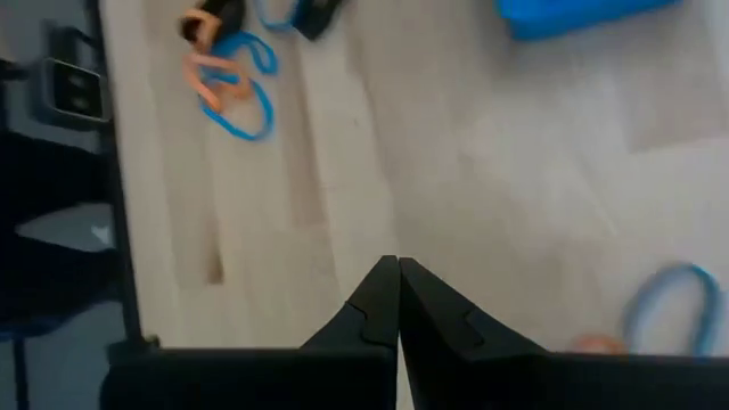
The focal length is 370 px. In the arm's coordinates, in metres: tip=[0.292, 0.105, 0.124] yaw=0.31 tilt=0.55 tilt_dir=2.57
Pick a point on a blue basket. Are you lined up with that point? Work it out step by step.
Blue basket: at (540, 18)
Going straight down, the gripper lands at: (459, 249)
Gap right in the image ~ 0.046 m
Gap up in the image ~ 0.109 m
Image right, in the arm's axes = (cos(yaw), sin(yaw)) = (cos(0.31), sin(0.31)) = (0.952, 0.305)
Image up, in the arm's axes = (-sin(yaw), cos(yaw)) = (-0.305, 0.952)
Move = gap right * image right + gap up * image up = 0.046 * (0.952, 0.305) + 0.109 * (-0.305, 0.952) = (0.011, 0.118) m
Goal = tip + move = (0.292, 0.105) + (0.011, 0.118) = (0.303, 0.223) m
Length of the move = sqrt(0.011**2 + 0.118**2) = 0.119 m
Lined up (within 0.02 m)? 0.119 >= 0.02, so no
